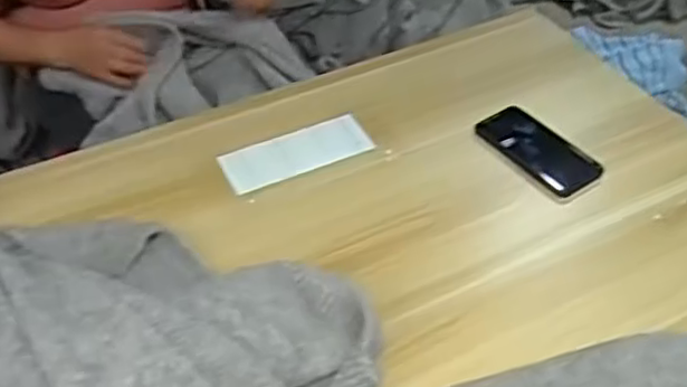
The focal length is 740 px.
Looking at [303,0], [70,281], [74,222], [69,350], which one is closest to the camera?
[69,350]

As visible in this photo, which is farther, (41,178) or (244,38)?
(244,38)

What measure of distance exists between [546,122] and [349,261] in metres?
0.325

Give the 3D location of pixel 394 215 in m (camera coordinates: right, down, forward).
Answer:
(0.062, 0.026, 0.888)

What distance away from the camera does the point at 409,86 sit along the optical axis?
39.59 inches

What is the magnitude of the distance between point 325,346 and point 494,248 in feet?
0.942

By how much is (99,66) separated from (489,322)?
27.68 inches

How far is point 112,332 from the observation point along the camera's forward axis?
1.864ft

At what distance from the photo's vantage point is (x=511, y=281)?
0.813 m

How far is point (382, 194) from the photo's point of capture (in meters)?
0.906

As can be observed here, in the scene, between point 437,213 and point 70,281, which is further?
point 437,213

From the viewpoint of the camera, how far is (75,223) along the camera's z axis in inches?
32.70

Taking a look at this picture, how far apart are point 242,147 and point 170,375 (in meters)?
0.421

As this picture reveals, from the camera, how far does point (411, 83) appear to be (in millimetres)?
1007

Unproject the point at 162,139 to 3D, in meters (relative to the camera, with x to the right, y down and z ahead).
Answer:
(-0.232, -0.069, 0.948)

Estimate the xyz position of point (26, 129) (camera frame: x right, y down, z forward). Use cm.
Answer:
(-63.1, -12.8, 146.8)

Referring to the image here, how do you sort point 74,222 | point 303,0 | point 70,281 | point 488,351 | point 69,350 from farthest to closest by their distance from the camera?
point 303,0 > point 74,222 > point 488,351 > point 70,281 > point 69,350

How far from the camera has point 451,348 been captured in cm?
75.0

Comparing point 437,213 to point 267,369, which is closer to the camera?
point 267,369

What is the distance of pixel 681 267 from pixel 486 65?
0.363 metres

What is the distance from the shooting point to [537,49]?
1008 mm

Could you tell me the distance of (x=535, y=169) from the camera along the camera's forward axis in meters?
0.904

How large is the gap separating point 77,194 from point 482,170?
1.587ft
